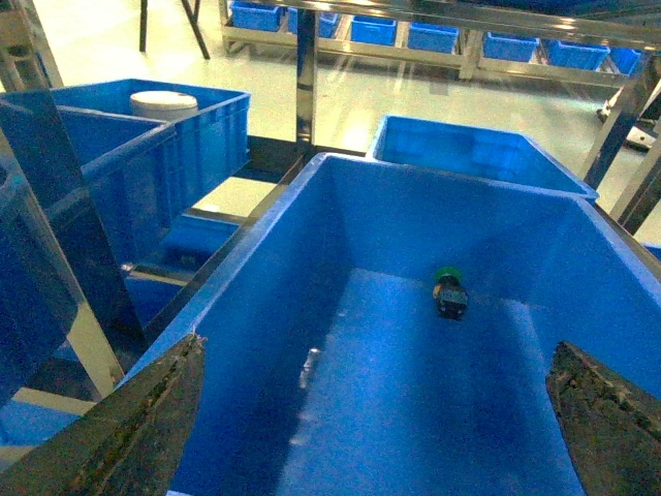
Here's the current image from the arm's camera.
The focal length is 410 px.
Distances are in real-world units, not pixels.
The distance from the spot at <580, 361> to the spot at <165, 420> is 8.6 centimeters.
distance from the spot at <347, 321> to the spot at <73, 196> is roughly 34.8 centimeters
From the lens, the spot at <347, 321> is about 53.5 centimeters away.
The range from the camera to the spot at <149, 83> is 102.1 centimeters.
